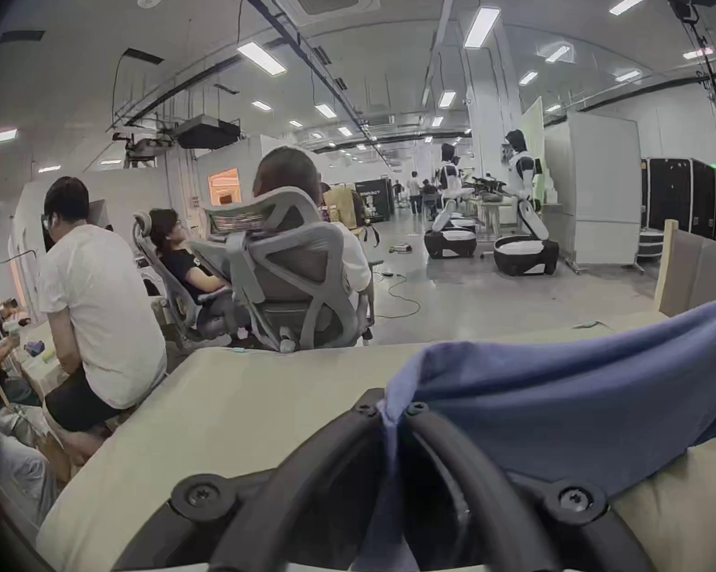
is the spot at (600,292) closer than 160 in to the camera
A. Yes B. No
A
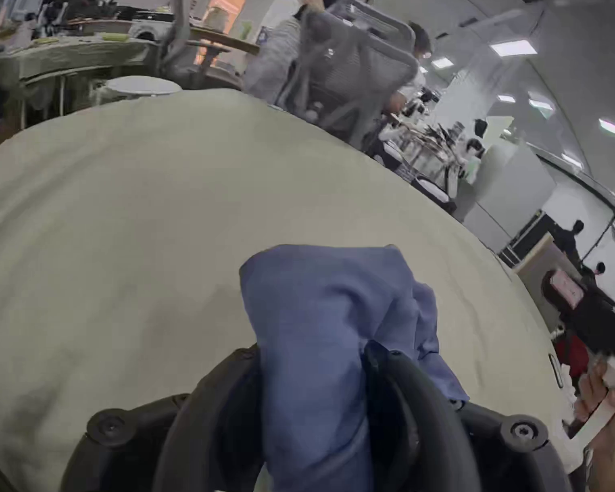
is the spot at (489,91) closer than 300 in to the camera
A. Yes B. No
A
